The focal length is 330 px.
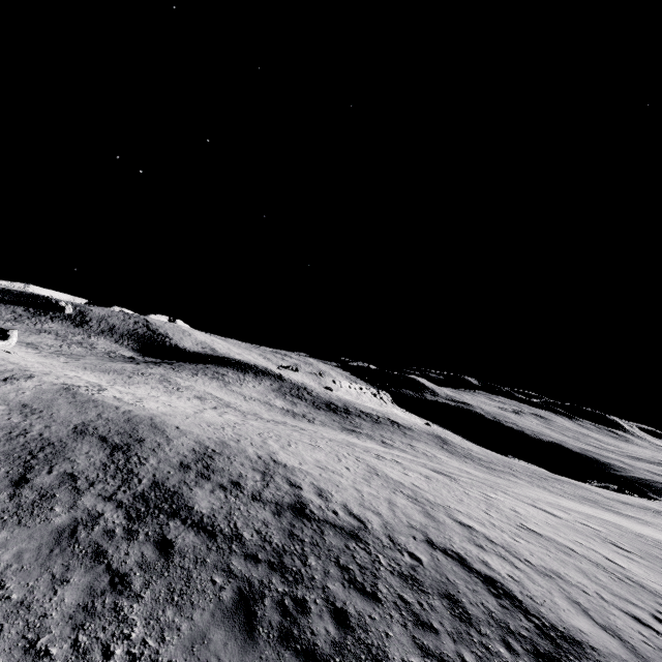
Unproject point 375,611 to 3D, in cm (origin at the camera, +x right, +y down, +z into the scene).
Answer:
(97, 604, 712)

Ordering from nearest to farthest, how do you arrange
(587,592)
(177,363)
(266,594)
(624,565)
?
(266,594) < (587,592) < (624,565) < (177,363)

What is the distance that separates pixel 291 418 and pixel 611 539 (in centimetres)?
3891

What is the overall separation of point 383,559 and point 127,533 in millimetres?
6388

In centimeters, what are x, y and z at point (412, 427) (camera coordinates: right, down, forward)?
(1630, 1941, 6644)

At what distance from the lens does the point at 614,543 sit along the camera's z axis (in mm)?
15805

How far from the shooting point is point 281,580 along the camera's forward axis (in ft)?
24.0

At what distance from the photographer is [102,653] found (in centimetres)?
505

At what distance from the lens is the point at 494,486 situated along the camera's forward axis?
23422 millimetres

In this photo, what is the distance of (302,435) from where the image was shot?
76.1 feet

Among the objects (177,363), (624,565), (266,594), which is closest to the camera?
(266,594)

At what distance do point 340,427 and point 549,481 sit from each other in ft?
108

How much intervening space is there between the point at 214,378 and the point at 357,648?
6310 cm

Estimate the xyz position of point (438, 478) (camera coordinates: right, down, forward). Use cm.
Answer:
(635, 874, 1962)

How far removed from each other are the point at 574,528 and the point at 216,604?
18146 mm

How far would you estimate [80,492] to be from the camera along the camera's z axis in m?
8.37

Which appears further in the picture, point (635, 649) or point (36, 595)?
point (635, 649)

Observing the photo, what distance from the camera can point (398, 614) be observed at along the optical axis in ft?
23.6

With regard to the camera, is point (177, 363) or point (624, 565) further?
point (177, 363)

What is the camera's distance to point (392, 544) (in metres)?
9.78

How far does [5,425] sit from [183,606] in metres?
8.91

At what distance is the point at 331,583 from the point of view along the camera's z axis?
7574mm

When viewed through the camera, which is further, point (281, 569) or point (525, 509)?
point (525, 509)
